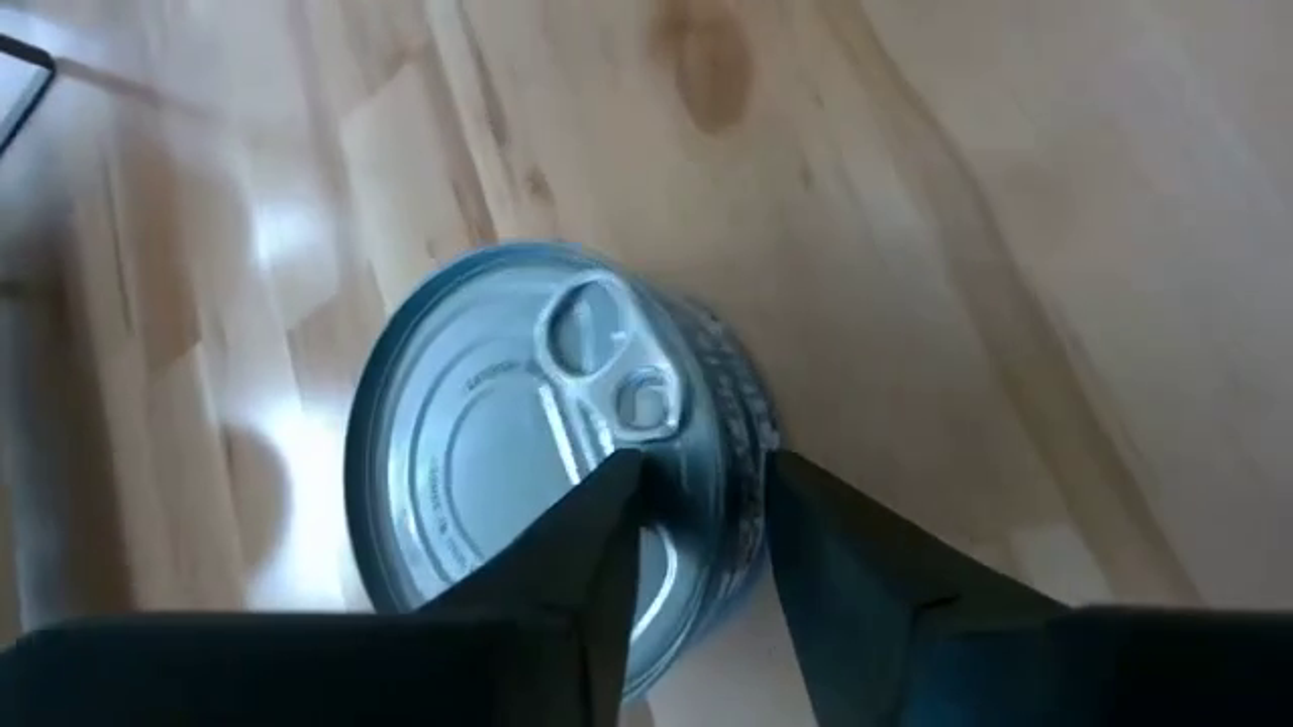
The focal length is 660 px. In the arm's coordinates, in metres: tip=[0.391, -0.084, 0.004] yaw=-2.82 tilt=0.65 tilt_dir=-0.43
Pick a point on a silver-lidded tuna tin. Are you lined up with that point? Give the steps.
Silver-lidded tuna tin: at (546, 455)
Spot straight below the gripper: (711, 484)
Gap right in the image: about -0.028 m
Gap up in the image: about 0.005 m
Image right, in the arm's axes = (cos(yaw), sin(yaw)) = (cos(-2.82), sin(-2.82)) = (-0.949, -0.316)
Image up, in the arm's axes = (-sin(yaw), cos(yaw)) = (0.316, -0.949)
Move = gap right * image right + gap up * image up = -0.028 * (-0.949, -0.316) + 0.005 * (0.316, -0.949) = (0.028, 0.004) m
Target = tip + move = (0.391, -0.084) + (0.028, 0.004) = (0.419, -0.080) m
Length of the move = sqrt(0.028^2 + 0.004^2) = 0.028 m
Lined up (within 0.02 m)? 0.028 >= 0.02, so no
